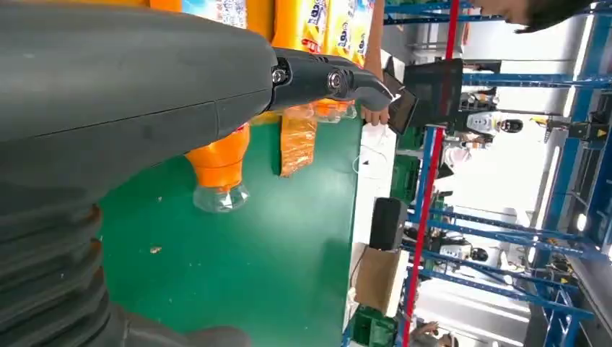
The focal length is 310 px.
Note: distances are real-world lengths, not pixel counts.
> How far is it from the spot at (348, 50) over to the spot at (416, 144)? Tell me briefly.
Looks like 197.2 centimetres.
> Could you estimate how far the spot at (416, 144) is from the camera? Tell me briefly.
It's about 238.5 centimetres away.
> distance camera the spot at (288, 120)
Tell me briefly.
52.3 centimetres from the camera.
